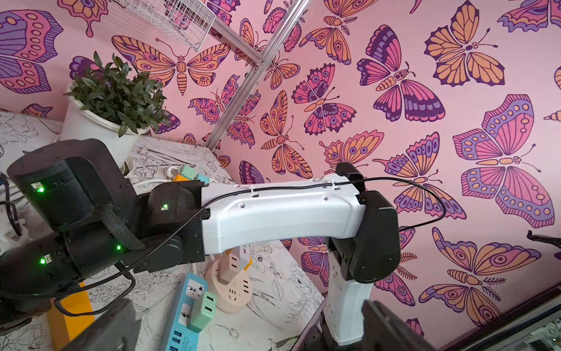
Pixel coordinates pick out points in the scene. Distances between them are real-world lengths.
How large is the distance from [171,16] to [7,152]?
17.82 inches

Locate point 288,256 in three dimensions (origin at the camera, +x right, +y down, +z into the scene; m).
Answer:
(0.019, 0.249, 0.782)

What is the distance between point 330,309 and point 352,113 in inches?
22.22

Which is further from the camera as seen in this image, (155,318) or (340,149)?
(340,149)

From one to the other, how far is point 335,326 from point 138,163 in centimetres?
58.1

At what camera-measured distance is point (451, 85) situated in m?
0.684

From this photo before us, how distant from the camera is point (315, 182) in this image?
0.957ft

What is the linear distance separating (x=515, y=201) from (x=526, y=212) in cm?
2.8

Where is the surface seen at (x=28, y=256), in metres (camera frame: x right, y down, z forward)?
(-0.206, 0.062, 0.167)

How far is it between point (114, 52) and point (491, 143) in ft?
3.148

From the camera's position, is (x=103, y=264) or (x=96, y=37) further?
(x=96, y=37)

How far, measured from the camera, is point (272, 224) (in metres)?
0.247

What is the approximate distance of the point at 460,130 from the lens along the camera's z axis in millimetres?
673

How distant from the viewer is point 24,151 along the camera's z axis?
39.3 centimetres

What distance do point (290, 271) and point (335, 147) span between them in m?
0.399

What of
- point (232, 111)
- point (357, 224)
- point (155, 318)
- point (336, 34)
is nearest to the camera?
point (357, 224)

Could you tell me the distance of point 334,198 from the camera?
0.883 ft

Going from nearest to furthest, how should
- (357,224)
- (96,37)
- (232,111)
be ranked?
(357,224)
(96,37)
(232,111)

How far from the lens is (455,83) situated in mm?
679

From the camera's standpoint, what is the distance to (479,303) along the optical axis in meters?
0.649

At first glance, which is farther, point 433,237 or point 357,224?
point 433,237

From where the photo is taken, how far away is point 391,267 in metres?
0.299

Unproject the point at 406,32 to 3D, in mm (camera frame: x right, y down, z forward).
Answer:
(354, -385, 734)
